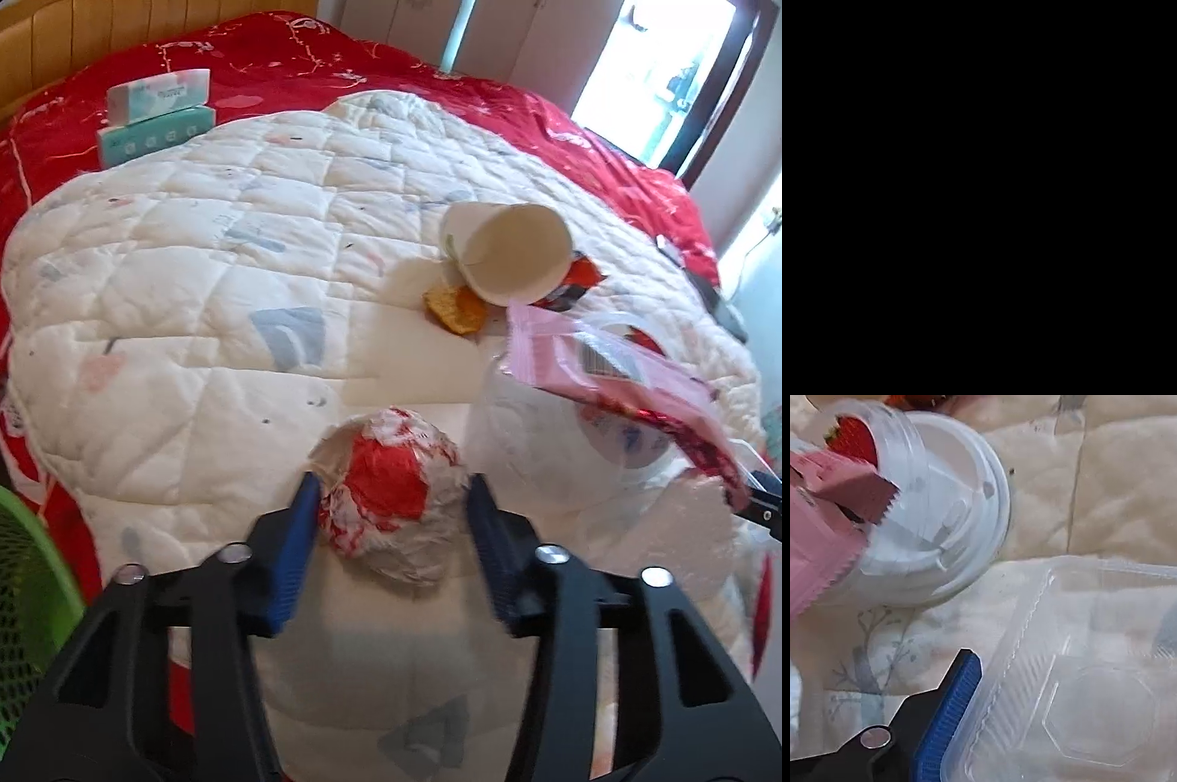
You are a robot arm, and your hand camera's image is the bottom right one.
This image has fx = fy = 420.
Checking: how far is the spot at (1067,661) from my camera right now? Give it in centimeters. 12.5 centimeters
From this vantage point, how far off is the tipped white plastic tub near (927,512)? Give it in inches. 6.5 inches
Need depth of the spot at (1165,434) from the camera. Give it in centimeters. 16.3 centimeters
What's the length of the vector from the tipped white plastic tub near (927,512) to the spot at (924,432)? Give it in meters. 0.043 meters
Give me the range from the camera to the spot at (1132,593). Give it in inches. 5.2 inches
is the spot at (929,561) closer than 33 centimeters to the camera yes
